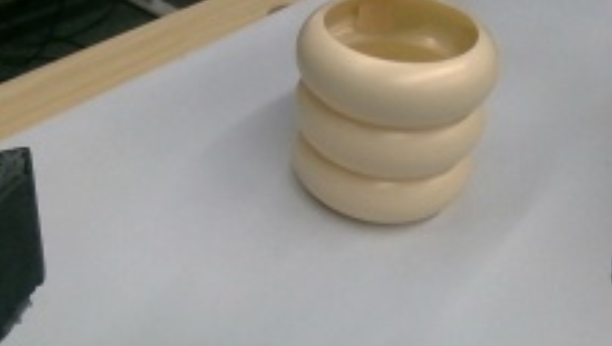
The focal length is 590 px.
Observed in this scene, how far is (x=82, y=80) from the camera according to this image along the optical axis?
46.2cm

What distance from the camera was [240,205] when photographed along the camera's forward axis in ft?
1.109

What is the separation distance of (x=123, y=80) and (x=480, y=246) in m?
0.300

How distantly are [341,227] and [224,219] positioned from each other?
0.065 m

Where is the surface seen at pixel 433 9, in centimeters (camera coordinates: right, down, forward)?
(7.0, -9.0, 32.5)

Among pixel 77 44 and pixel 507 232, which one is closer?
pixel 507 232

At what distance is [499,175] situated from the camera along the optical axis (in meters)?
0.370

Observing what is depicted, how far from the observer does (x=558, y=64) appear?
1.556 feet

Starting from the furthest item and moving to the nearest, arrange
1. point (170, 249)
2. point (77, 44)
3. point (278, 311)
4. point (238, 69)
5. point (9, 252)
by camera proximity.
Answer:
point (77, 44) > point (238, 69) > point (170, 249) > point (278, 311) > point (9, 252)

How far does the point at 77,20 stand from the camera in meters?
1.890

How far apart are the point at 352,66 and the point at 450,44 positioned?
7.9cm

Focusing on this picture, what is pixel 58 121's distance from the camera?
1.261 ft

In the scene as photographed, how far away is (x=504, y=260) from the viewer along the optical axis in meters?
0.320

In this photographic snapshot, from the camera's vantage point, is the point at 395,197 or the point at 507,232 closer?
the point at 395,197

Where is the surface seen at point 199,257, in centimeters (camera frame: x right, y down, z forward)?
(-5.6, 4.4, 30.8)

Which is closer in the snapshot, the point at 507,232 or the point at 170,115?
the point at 507,232

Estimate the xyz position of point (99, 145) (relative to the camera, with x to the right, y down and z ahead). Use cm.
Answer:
(-13.2, -1.7, 36.8)

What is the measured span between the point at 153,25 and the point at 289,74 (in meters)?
0.171

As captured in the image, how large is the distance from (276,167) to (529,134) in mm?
174

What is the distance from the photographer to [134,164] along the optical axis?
357mm

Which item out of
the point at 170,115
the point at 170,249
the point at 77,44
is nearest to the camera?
the point at 170,249

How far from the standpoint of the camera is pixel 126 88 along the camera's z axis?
16.44 inches

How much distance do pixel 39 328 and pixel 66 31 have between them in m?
1.775
